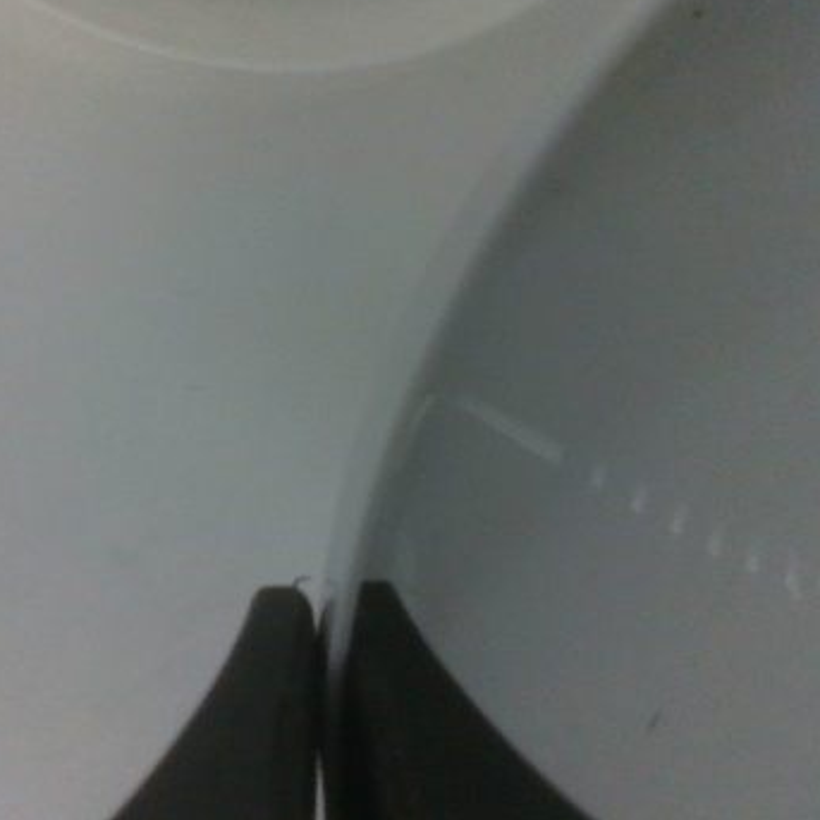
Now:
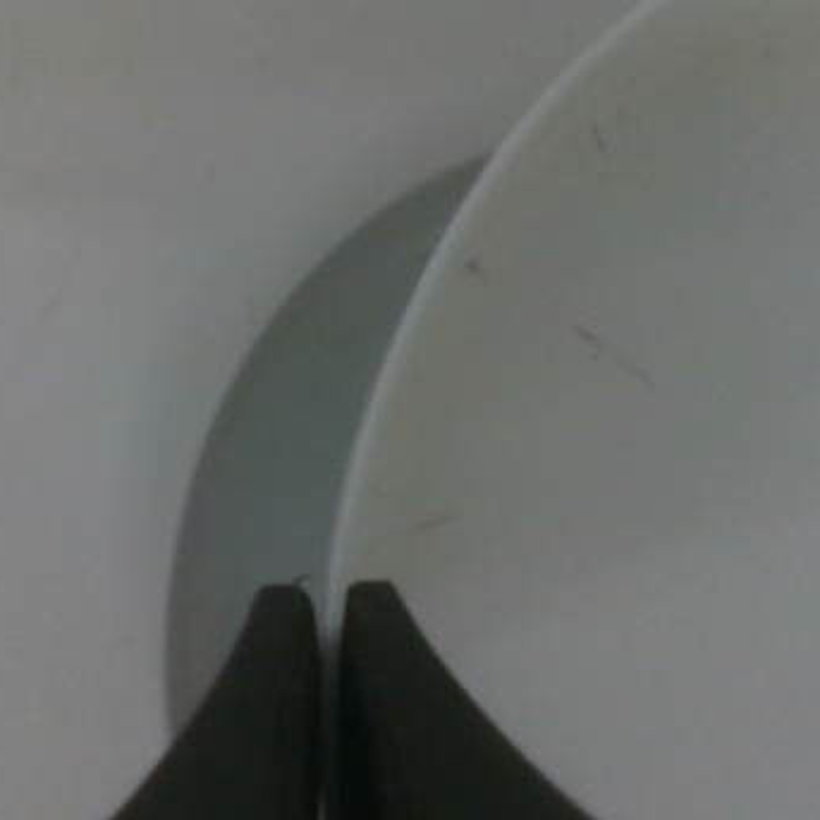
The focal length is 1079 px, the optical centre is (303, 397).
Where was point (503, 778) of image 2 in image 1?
on the gripper
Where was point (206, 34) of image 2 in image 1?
out of view
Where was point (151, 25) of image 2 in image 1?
out of view
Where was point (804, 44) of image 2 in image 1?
out of view
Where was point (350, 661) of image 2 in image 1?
on the gripper
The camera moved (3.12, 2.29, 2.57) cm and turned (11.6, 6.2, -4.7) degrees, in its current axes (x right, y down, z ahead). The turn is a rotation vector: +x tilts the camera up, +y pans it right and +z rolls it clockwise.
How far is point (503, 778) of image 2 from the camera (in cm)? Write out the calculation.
In image 1: it moves with the camera, so can't triangulate
Depth ≈ 7.8 cm
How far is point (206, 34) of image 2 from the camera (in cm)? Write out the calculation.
In image 1: out of view, so can't triangulate
Depth ≈ 20.5 cm
